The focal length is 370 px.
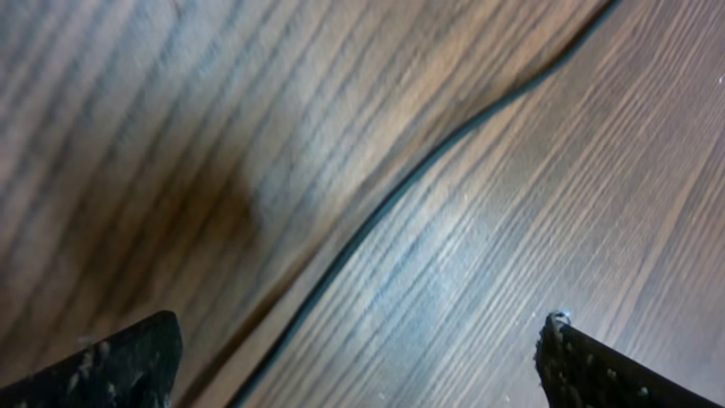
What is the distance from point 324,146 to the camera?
0.119 meters

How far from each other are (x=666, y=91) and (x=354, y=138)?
0.162 metres

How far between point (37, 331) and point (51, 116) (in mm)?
58

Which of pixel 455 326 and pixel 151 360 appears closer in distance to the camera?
pixel 151 360

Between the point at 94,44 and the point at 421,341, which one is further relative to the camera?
the point at 421,341

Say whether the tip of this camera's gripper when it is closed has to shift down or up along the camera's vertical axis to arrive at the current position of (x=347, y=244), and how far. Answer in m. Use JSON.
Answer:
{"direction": "up", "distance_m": 0.020}

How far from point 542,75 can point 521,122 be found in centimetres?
2.0

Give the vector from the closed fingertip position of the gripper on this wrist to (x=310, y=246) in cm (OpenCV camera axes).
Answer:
(-1.7, -2.0, 2.8)

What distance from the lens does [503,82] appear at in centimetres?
13.9

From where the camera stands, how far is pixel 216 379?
120mm

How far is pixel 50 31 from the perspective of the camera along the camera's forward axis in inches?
3.45

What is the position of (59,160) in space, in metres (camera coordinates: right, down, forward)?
(-0.078, -0.011, 0.093)

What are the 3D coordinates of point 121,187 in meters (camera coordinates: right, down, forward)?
(-0.066, -0.005, 0.100)

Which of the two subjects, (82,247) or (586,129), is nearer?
(82,247)

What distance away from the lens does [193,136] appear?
0.104 metres

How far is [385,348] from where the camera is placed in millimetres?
143

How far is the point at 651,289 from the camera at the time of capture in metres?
0.203

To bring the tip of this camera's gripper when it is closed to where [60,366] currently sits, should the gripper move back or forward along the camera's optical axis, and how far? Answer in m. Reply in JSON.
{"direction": "back", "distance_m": 0.031}

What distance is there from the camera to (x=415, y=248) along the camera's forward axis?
139 mm

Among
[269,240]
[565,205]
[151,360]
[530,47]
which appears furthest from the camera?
[565,205]

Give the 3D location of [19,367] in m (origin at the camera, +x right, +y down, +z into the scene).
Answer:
(-0.093, 0.044, 0.099)

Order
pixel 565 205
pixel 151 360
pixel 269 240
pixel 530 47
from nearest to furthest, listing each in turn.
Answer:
pixel 151 360 → pixel 269 240 → pixel 530 47 → pixel 565 205

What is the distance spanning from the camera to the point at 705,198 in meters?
0.205

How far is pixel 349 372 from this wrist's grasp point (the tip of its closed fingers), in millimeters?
53

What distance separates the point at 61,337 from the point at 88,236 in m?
0.030

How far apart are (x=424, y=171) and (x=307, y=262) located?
2.07 inches
